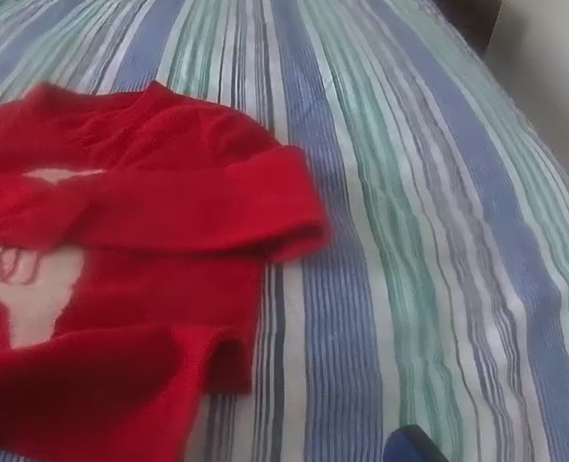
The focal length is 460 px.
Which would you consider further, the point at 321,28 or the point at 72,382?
the point at 321,28

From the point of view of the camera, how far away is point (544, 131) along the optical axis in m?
1.481

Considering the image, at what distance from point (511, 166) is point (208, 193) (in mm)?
363

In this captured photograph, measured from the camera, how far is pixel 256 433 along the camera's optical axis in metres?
0.262

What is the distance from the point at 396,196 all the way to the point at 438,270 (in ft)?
0.299

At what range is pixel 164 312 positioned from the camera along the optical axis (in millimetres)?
302

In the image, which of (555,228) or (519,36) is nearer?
(555,228)

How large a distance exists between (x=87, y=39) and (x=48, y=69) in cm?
10.1

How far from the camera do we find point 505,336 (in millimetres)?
347

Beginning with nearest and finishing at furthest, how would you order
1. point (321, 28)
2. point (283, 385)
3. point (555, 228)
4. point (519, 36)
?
1. point (283, 385)
2. point (555, 228)
3. point (321, 28)
4. point (519, 36)

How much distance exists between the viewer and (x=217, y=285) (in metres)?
0.325

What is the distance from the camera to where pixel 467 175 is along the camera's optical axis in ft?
1.571

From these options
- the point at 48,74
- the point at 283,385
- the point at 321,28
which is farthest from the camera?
the point at 321,28

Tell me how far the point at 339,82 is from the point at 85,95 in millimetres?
310

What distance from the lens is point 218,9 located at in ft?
2.358

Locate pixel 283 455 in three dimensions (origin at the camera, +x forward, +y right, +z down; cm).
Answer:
(25.6, 0.4, 13.5)

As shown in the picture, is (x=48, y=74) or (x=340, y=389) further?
(x=48, y=74)

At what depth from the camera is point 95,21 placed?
0.644 metres

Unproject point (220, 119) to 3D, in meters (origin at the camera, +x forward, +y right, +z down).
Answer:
(0.451, -0.060, -0.112)

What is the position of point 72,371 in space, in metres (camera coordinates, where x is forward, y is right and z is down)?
(0.234, -0.121, 0.080)

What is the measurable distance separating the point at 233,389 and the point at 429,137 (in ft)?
1.242

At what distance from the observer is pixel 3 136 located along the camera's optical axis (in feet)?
1.339

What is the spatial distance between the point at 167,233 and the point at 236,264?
5.9 cm
